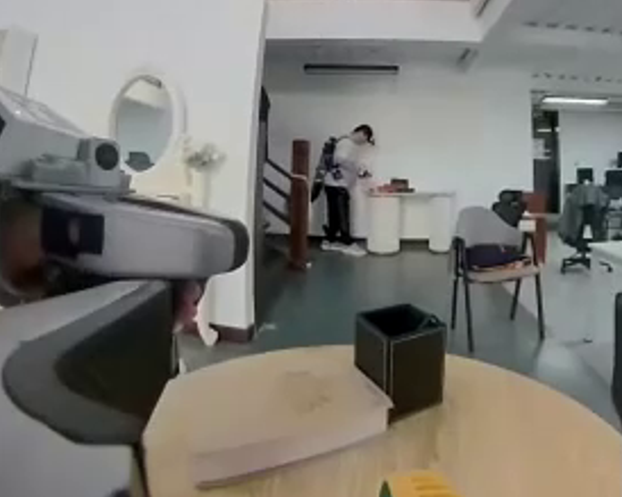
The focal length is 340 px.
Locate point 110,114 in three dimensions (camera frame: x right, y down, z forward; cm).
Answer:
(-133.3, -76.9, 200.4)

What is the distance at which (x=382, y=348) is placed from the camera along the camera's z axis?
0.418 meters

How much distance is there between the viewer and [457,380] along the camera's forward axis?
0.509m

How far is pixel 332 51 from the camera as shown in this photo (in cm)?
399.1

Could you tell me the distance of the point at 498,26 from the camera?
238.1 centimetres

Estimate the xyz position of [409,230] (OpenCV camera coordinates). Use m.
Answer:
(1.299, -0.204, 4.481)

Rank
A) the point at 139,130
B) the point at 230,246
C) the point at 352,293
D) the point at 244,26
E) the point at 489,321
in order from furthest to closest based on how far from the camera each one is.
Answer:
the point at 352,293 → the point at 489,321 → the point at 139,130 → the point at 244,26 → the point at 230,246

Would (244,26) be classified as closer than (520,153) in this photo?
Yes

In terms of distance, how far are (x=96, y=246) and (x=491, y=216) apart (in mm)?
2302

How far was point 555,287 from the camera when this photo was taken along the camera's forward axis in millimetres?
3268

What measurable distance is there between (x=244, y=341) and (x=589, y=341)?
2420mm

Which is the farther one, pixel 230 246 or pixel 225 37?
pixel 225 37

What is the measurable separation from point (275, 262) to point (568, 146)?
4748mm

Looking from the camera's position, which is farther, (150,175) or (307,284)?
(307,284)

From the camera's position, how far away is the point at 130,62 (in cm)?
192.4

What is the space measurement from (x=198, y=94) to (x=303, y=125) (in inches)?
105.06

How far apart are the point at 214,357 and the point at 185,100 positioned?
58.35 inches

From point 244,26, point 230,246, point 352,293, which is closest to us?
point 230,246

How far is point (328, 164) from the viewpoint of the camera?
4391 millimetres

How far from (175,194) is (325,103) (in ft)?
9.765

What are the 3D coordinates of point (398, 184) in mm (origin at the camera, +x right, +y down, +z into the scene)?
(1126, -793, 4303)

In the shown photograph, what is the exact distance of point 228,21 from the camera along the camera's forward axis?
179.8 centimetres

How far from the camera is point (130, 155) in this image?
6.709 ft
